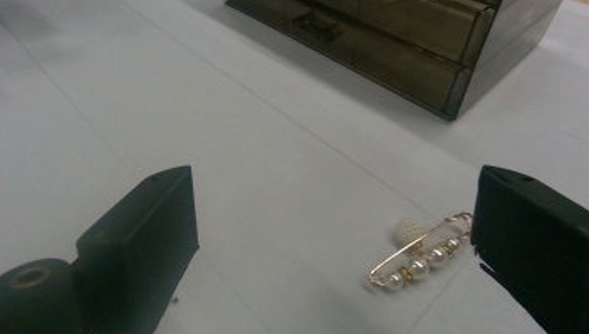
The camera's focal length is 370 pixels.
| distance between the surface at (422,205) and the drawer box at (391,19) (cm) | 11.1 |
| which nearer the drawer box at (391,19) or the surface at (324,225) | surface at (324,225) |
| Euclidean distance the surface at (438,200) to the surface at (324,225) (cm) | 6.0 |
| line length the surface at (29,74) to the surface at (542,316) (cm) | 32.0 |
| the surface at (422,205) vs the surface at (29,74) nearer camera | surface at (422,205) |
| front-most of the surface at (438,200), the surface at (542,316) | surface at (542,316) |
